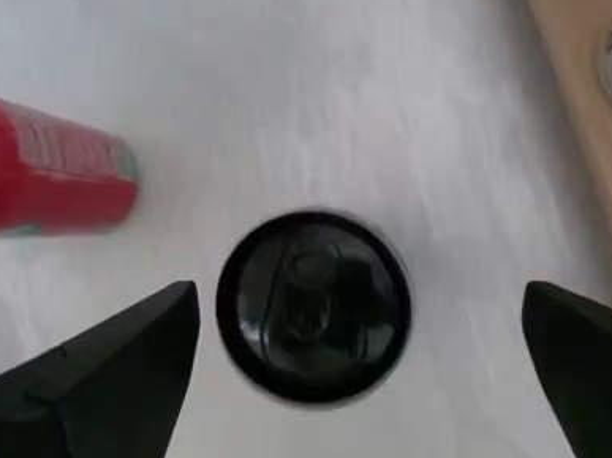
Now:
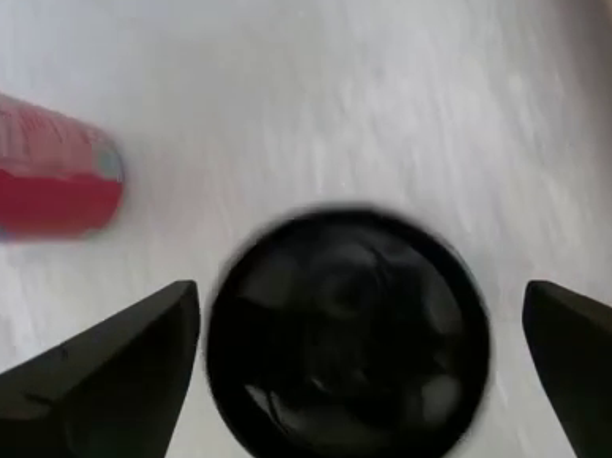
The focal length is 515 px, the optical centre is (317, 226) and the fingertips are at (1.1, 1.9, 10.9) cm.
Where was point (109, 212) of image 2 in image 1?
[126, 208]
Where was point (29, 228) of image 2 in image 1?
[63, 223]
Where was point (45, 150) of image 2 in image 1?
[75, 158]
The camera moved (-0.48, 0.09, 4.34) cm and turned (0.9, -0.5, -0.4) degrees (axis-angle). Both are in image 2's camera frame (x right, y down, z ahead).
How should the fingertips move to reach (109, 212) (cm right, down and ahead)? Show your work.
Match in image 1: (126, 208)
Lens distortion: small
Without the rotation = (126, 208) rotated by (-0.9, 0.5, 0.4) degrees = (131, 215)
Shift in x = 131 - 109 = 22 px
Pixels from centre = 131 - 317 = -186 px
Depth = (focal length * move right - pixels from centre * move ahead) / shift = (515 * (-0.48) - (-186) * 4.34) / 22 = (-247.2 - (-807.24)) / 22 = 560.04 / 22 = 25.5 cm
Right of the camera = (x - centre x) * depth / focal length = (109 - 317) * 25.5 / 515 = -10.3 cm
Down from the camera = (y - centre y) * depth / focal length = (212 - 226) * 25.5 / 515 = -0.7 cm
From the fingertips = (right, down, depth) - fingertips = (-10.3, -0.7, 25.5) - (1.1, 1.9, 10.9) = (-11.4, -2.6, 14.6) cm
Between the fingers? no
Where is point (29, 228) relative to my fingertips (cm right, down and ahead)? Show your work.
Match in image 1: (63, 223)
Lens distortion: small
Without the rotation = (63, 223) rotated by (-0.9, 0.5, 0.4) degrees = (69, 229)
Shift in x = 69 - 29 = 40 px
Pixels from centre = 69 - 317 = -248 px
Depth = (focal length * move right - pixels from centre * move ahead) / shift = (515 * (-0.48) - (-248) * 4.34) / 40 = (-247.2 - (-1076.32)) / 40 = 829.12 / 40 = 20.7 cm
Right of the camera ~ -11.7 cm
Down from the camera ~ 0.1 cm
From the fingertips = (right, down, depth) - fingertips = (-11.7, 0.1, 20.7) - (1.1, 1.9, 10.9) = (-12.8, -1.8, 9.8) cm
Between the fingers? no
